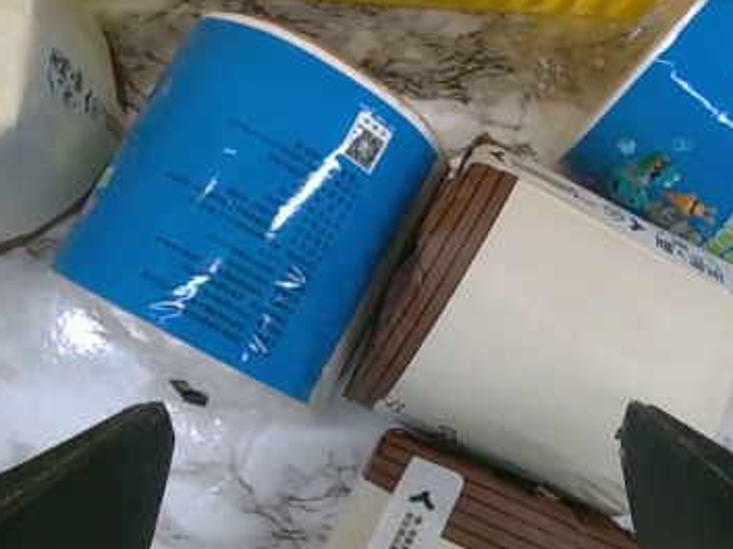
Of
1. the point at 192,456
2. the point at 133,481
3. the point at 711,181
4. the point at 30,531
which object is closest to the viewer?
the point at 30,531

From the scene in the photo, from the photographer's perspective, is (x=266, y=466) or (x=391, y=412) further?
(x=266, y=466)

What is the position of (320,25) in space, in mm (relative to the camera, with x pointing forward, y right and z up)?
(375, -20, 111)

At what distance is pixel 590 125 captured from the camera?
0.971 feet

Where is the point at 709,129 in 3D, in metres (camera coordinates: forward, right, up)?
(0.274, 0.118, 0.050)

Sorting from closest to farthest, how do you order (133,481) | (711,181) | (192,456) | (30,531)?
(30,531) → (133,481) → (711,181) → (192,456)

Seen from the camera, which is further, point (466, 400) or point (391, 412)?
point (391, 412)

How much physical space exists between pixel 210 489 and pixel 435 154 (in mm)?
170

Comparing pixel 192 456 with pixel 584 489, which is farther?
pixel 192 456

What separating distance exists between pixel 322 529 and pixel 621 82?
8.47 inches

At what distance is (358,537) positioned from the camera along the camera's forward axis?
0.259 meters

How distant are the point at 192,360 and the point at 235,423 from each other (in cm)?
9.9

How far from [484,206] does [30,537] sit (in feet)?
0.579

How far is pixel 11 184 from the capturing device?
11.19 inches

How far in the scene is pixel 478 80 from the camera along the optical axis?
37.4cm

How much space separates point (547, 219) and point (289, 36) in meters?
0.099

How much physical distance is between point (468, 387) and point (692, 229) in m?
0.112

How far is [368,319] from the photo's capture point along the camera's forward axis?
285 millimetres

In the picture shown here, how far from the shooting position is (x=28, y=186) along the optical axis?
29.5 centimetres

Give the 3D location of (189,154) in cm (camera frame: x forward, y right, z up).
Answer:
(25.7, -5.4, 3.6)

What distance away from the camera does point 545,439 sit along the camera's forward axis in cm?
25.2

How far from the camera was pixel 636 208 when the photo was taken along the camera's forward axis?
30.8cm

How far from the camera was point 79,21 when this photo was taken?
30.3 centimetres
